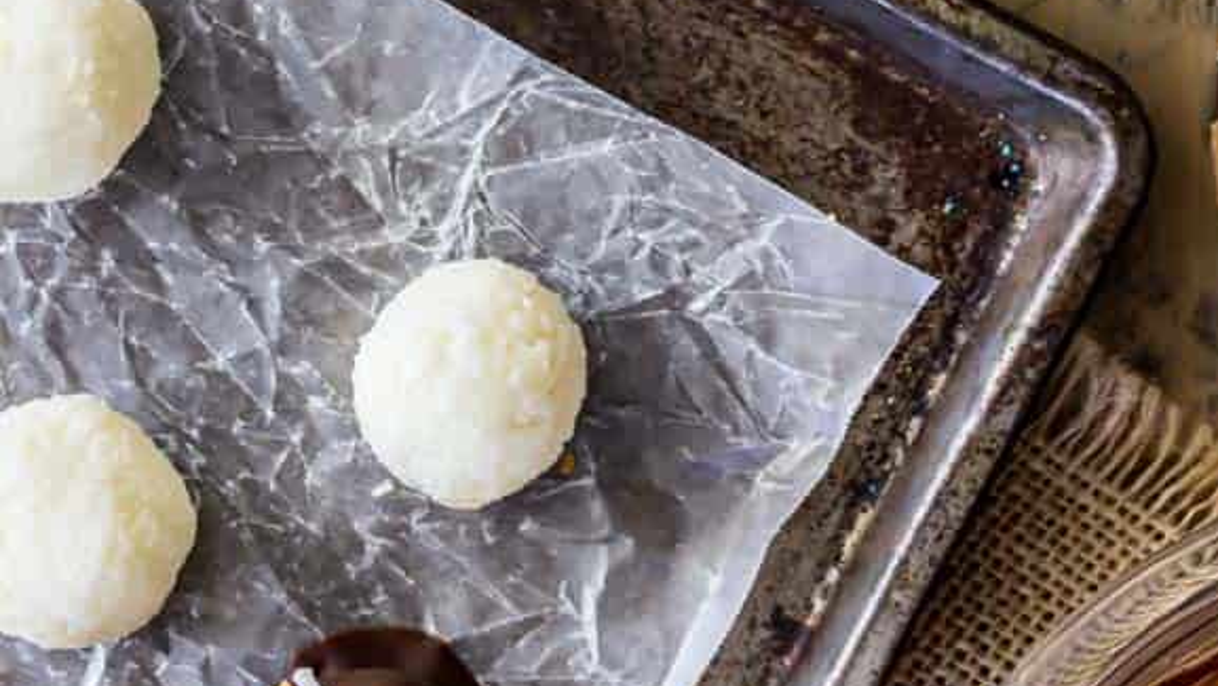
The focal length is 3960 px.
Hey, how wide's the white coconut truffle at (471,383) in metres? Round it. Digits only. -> 0.03
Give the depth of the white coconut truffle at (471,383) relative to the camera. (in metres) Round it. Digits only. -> 0.48
